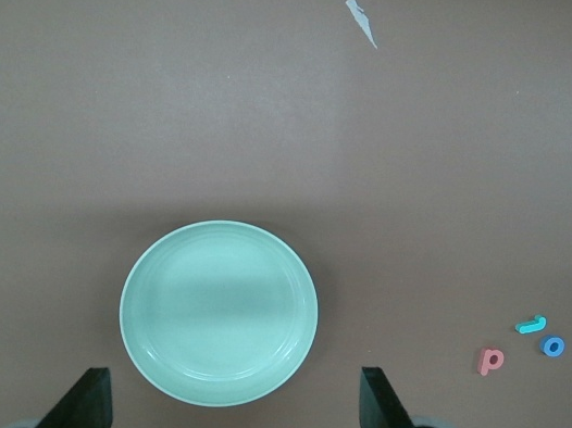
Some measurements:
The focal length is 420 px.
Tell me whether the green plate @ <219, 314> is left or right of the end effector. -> left
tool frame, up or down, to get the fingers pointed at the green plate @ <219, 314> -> down
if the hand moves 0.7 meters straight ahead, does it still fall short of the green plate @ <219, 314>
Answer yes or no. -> no
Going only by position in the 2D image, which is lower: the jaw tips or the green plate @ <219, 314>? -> the jaw tips
